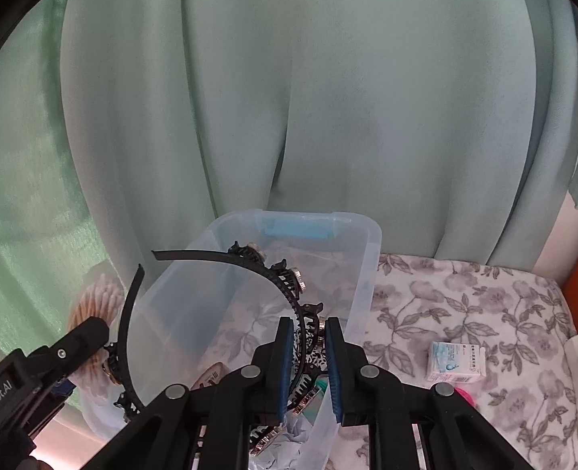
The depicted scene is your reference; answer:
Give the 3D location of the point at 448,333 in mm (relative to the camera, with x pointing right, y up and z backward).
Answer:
(224, -135, -274)

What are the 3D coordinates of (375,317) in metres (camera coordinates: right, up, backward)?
(0.126, -0.118, -0.331)

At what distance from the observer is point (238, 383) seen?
0.213 ft

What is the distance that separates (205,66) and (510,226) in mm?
506

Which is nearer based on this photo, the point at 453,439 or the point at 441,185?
the point at 453,439

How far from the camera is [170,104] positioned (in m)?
0.252

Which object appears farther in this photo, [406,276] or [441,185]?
[406,276]

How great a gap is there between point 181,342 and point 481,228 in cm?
45.3

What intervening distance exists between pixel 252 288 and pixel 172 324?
7.76 inches

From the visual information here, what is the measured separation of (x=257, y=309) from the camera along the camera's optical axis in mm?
387

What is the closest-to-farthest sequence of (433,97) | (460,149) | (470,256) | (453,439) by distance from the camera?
1. (453,439)
2. (433,97)
3. (460,149)
4. (470,256)

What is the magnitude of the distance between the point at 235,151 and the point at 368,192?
0.665 ft

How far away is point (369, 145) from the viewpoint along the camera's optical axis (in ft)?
0.972

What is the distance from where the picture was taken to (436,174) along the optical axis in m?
0.297

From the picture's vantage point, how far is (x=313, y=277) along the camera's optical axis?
1.391 ft

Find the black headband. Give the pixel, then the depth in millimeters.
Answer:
[284,285], 133 millimeters

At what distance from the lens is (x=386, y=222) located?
38.0cm

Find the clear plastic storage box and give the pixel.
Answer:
(364,273)

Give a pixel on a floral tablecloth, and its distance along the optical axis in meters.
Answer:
[480,317], 0.277 meters

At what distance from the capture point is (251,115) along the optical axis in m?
0.320
